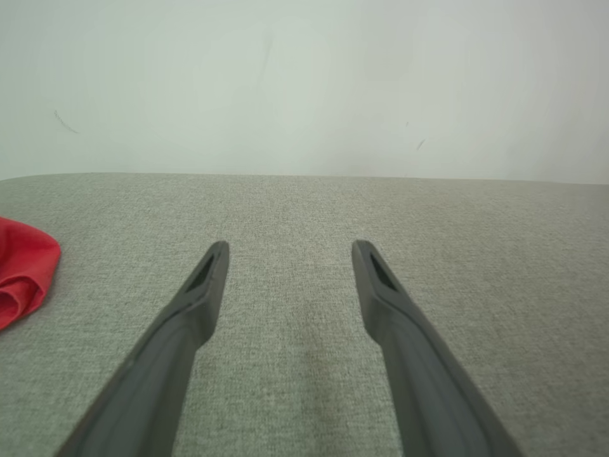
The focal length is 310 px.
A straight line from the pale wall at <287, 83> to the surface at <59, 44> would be 11.8 inches long.
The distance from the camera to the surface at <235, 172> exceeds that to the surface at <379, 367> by 13.4 inches.
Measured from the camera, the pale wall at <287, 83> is 16.7 inches away.
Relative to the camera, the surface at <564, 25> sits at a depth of 17.1 inches.
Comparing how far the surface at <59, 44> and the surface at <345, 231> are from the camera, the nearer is the surface at <345, 231>.
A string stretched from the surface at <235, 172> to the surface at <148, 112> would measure 5.9 inches.
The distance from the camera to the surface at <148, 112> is 16.4 inches.
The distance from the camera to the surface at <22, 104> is 15.2 inches.
